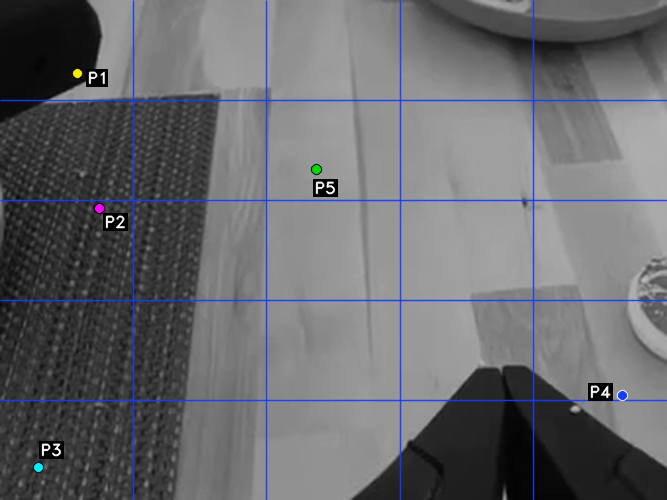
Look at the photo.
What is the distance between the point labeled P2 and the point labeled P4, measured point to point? 24.4 centimeters
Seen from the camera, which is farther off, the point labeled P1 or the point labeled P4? the point labeled P4
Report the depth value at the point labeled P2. 31.5 centimeters
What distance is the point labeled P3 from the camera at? 23.7 centimeters
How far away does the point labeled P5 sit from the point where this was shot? 31.9 centimeters
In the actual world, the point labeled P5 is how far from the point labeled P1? 13.9 centimeters
